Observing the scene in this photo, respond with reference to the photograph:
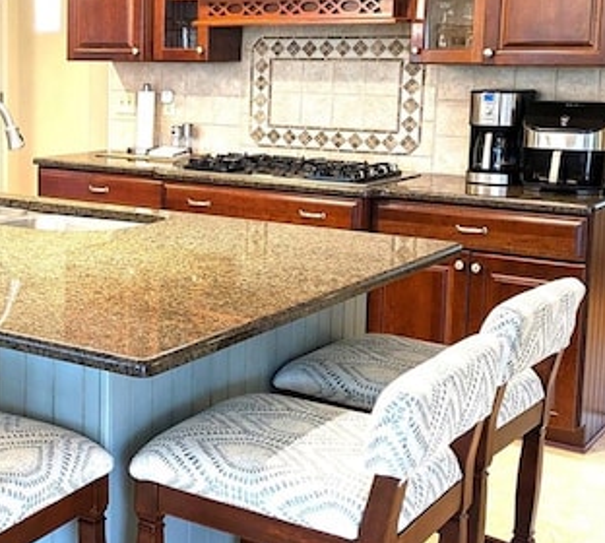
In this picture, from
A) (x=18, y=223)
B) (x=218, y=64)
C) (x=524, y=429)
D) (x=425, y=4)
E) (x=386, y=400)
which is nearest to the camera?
(x=386, y=400)

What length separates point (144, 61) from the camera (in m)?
4.98

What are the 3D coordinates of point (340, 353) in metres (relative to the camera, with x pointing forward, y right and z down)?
(2.61, 0.09, 0.20)

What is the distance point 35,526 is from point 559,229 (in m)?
2.45

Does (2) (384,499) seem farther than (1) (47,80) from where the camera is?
No

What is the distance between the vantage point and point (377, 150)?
4815mm

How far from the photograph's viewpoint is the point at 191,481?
1909 mm

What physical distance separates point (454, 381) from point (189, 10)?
11.4 feet

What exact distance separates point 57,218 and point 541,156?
194 cm

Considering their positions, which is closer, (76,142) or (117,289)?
(117,289)

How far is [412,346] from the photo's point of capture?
2726 mm

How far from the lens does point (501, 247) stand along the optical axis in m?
3.92

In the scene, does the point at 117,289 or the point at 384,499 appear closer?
the point at 384,499

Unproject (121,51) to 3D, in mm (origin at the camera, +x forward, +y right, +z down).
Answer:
(5005, -872, -1061)

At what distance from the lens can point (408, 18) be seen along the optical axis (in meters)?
4.34

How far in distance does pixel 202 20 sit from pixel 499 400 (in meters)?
3.04

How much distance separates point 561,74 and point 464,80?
408 millimetres

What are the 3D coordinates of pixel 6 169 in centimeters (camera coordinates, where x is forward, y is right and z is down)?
(746, -213, -73)

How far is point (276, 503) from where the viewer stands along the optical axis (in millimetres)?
1850

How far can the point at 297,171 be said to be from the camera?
14.6 ft

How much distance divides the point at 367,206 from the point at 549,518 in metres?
1.31

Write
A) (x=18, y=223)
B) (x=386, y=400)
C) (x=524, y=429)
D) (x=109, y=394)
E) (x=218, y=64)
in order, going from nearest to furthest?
(x=386, y=400) < (x=109, y=394) < (x=524, y=429) < (x=18, y=223) < (x=218, y=64)

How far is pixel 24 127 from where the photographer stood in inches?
293
